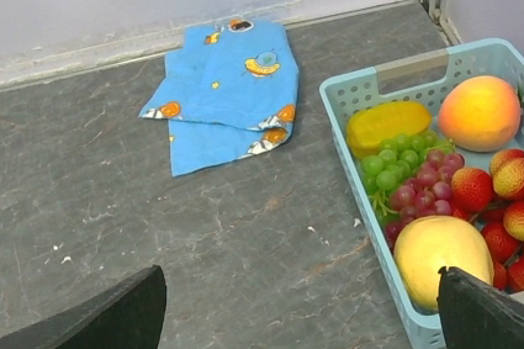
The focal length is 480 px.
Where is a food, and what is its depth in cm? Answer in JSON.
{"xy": [480, 112], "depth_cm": 47.7}
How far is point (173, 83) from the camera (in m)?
0.676
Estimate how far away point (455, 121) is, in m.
0.491
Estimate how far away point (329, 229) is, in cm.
49.5
